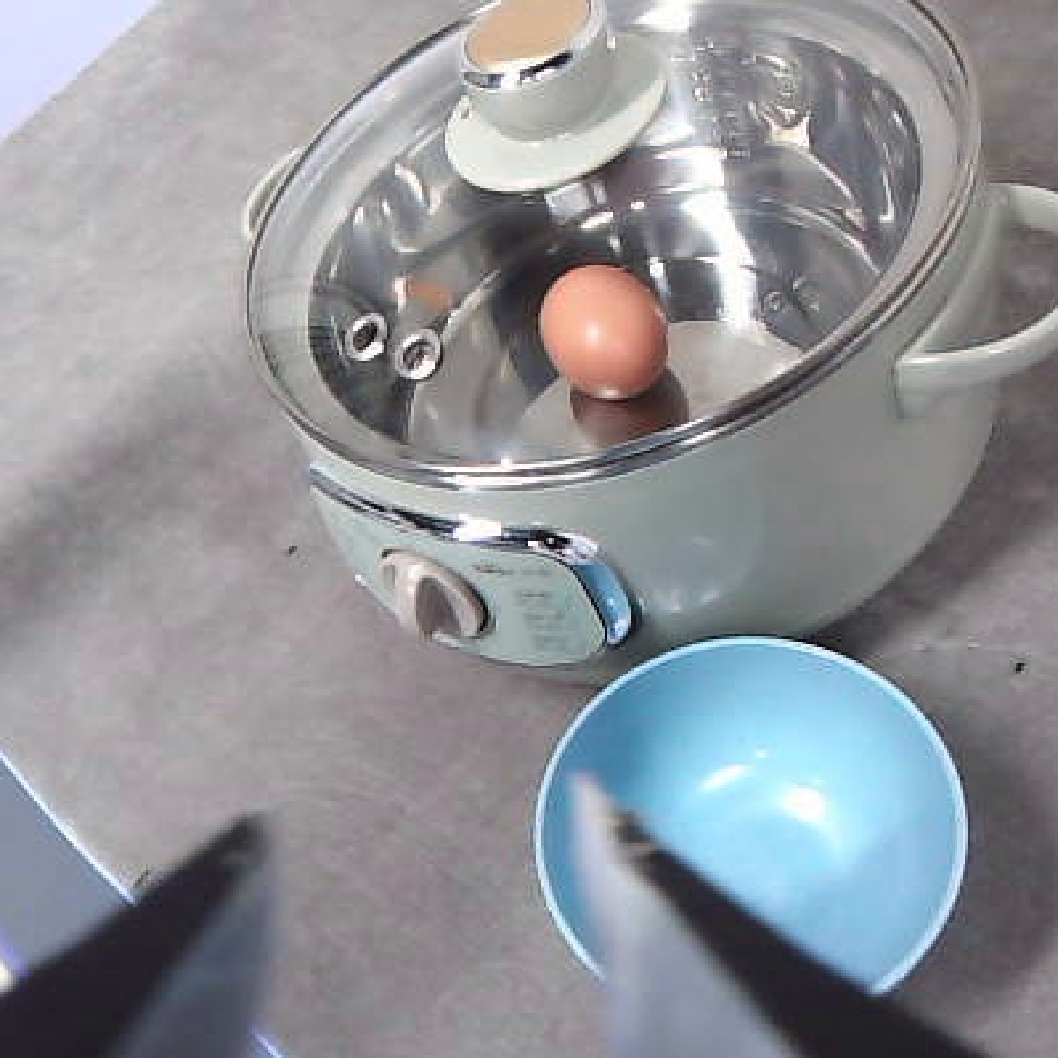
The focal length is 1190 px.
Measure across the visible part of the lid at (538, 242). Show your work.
Real span ~ 23.3 cm
Edge pixels: (255, 346), (968, 87)
Span in the image = sqrt((968 - 255)**2 + (346 - 87)**2) = 759 px
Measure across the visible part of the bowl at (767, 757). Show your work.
Real span ~ 12.1 cm
Edge pixels: (540, 795), (966, 824)
Span in the image = sqrt((966 - 540)**2 + (824 - 795)**2) = 427 px
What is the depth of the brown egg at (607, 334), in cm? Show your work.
Real span ~ 5.1 cm
Edge pixels: (555, 282), (654, 381)
Span in the image = sqrt((654 - 555)**2 + (381 - 282)**2) = 140 px
Depth = focal length * real span / span in the image = 1190 * 5.1 / 140 = 43.4 cm
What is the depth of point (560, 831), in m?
0.374
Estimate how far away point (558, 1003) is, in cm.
38.5
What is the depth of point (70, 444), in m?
0.631
